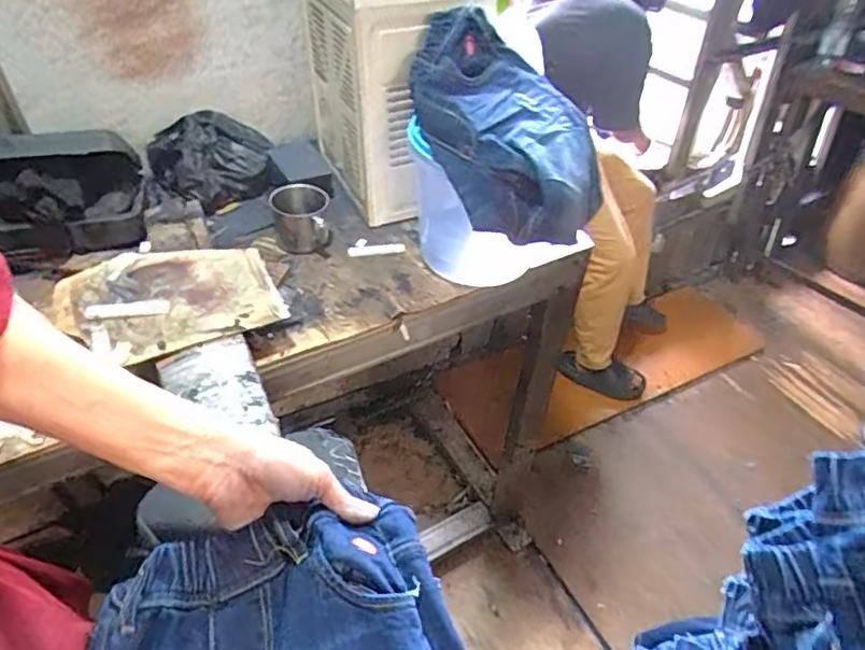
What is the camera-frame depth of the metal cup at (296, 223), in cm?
87.0
